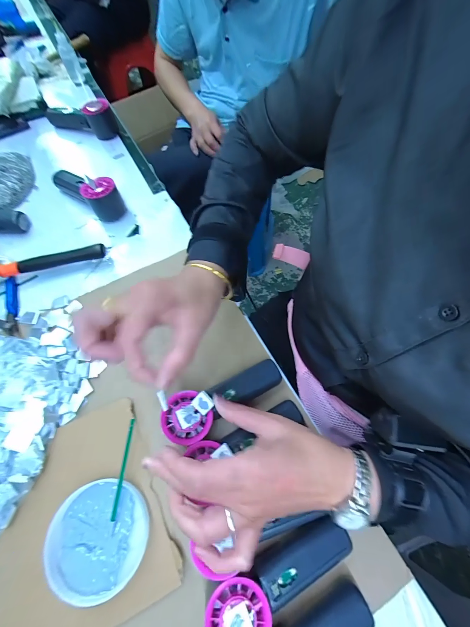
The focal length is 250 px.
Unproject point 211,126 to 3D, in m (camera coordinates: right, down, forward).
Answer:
(-0.062, -0.497, 0.676)

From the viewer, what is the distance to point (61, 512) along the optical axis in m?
0.282

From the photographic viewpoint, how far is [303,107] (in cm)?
23.4

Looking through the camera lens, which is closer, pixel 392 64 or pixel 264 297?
pixel 392 64

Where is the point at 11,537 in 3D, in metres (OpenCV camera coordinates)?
(-0.242, 0.242, 0.275)

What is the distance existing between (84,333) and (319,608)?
0.344 meters

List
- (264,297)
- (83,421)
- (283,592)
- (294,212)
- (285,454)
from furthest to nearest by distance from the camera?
(294,212) → (264,297) → (83,421) → (283,592) → (285,454)

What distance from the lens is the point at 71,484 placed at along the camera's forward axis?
0.988 feet

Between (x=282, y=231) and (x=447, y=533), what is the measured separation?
1341 mm

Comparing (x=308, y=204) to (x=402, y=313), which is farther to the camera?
(x=308, y=204)

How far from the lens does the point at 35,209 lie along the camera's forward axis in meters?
0.481

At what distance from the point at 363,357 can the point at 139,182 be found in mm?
519

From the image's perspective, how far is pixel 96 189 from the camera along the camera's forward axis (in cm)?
44.1

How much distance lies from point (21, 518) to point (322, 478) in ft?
1.085

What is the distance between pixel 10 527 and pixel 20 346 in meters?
0.205

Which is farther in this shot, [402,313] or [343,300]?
[343,300]

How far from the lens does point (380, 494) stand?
217 millimetres

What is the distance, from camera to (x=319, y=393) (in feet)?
1.224

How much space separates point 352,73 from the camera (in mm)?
184

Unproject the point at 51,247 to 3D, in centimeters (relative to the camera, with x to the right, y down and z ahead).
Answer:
(-33.4, -11.9, 46.3)

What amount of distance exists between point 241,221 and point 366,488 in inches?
11.41

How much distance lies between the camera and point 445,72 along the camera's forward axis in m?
0.144

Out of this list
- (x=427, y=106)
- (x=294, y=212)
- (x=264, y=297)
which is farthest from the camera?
(x=294, y=212)
